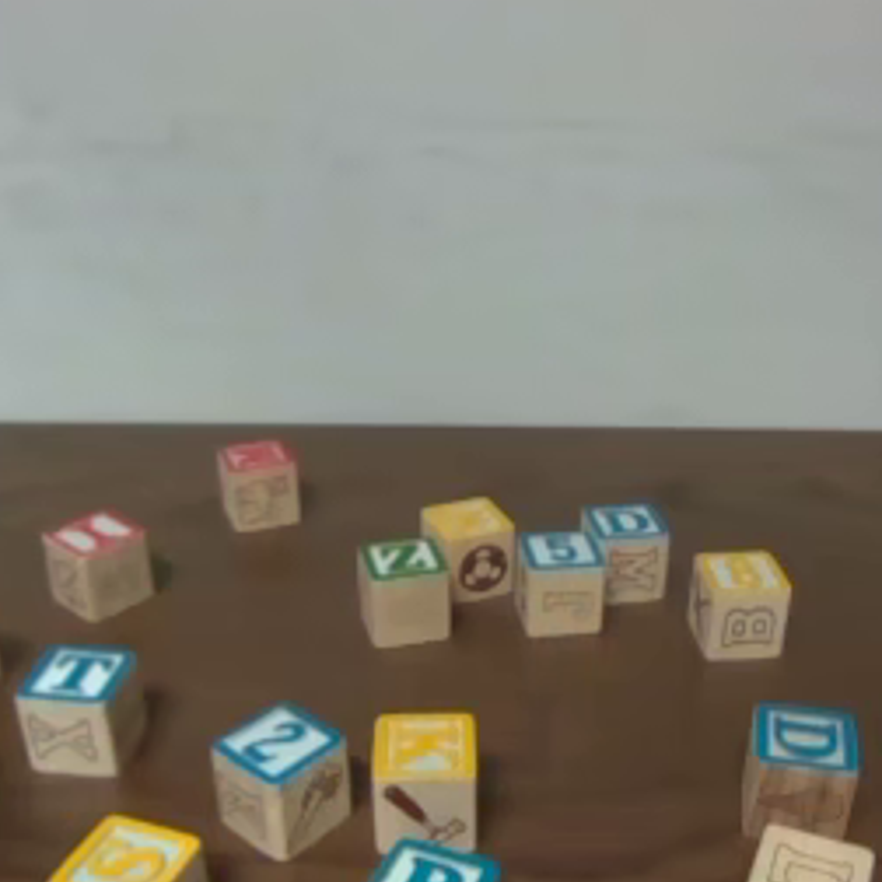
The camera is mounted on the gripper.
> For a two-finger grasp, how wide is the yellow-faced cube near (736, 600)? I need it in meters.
0.037 meters.
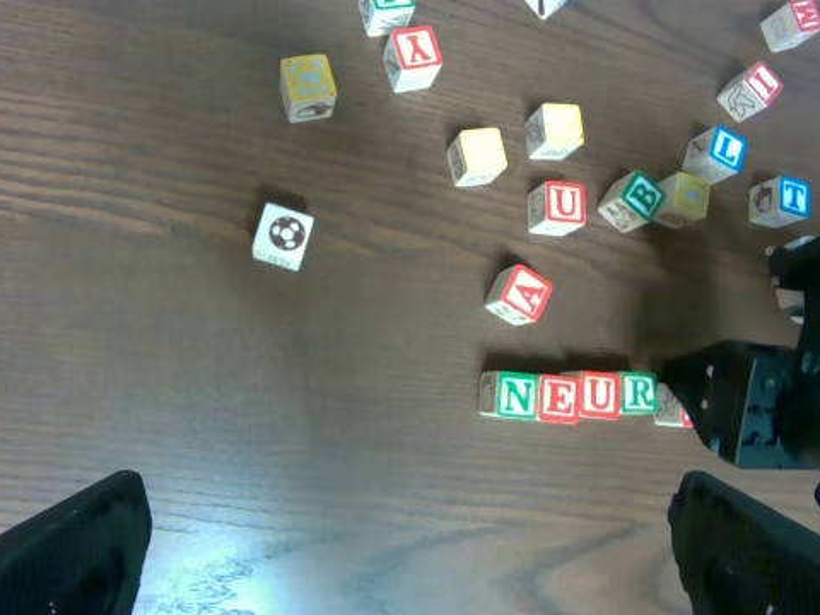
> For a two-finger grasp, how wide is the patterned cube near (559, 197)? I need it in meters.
0.039 meters.
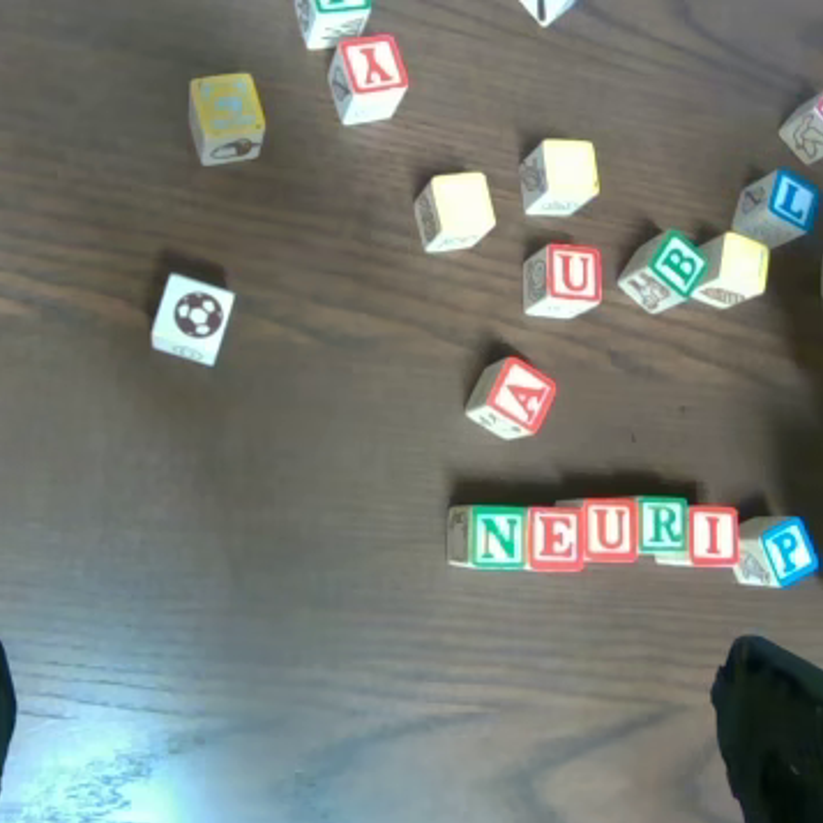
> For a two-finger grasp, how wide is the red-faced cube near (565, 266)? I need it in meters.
0.039 meters.
